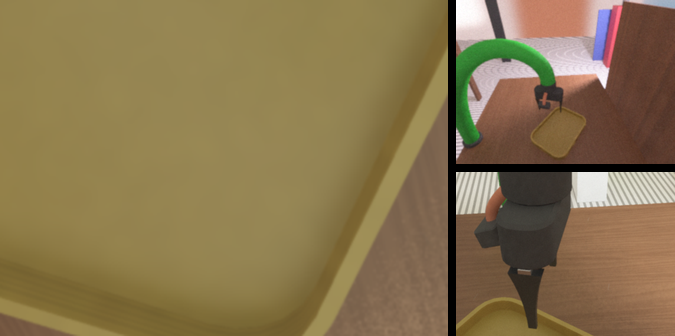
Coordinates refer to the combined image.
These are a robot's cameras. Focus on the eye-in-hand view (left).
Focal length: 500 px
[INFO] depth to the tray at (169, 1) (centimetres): 20
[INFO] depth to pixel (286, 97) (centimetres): 21
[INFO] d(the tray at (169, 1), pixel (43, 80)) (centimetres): 6
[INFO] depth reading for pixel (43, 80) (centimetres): 22
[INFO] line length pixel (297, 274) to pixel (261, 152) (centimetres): 7
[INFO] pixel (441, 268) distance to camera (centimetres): 23
